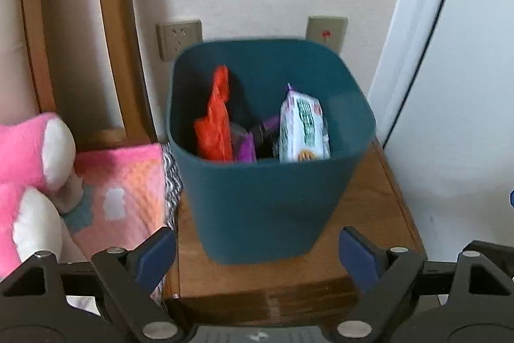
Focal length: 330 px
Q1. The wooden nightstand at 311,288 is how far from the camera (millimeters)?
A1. roughly 548 mm

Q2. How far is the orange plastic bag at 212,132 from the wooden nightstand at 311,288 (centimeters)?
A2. roughly 33.7 cm

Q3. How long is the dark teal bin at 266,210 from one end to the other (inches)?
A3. roughly 12.7 in

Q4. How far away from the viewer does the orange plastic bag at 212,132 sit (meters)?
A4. roughly 0.402 m

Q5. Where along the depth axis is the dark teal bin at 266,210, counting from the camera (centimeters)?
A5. roughly 35.7 cm

